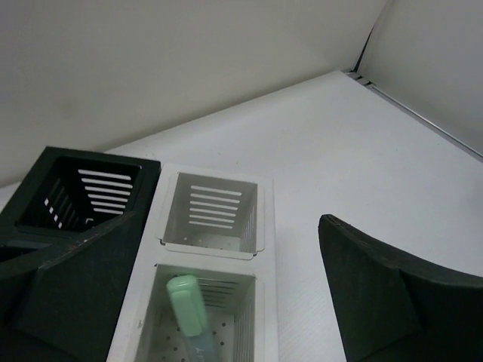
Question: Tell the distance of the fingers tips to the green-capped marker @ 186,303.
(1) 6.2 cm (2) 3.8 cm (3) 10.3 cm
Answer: 3

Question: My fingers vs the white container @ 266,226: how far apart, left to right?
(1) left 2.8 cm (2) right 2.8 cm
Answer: 2

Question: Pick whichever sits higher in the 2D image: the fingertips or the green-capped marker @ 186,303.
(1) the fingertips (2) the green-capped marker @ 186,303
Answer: 1

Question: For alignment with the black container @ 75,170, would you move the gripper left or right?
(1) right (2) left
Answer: 2

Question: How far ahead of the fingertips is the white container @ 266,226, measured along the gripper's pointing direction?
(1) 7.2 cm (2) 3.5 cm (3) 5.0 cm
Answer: 3

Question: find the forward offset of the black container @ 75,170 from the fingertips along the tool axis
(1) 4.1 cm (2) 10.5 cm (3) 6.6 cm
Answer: 2

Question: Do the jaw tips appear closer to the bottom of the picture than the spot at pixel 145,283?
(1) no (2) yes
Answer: 1

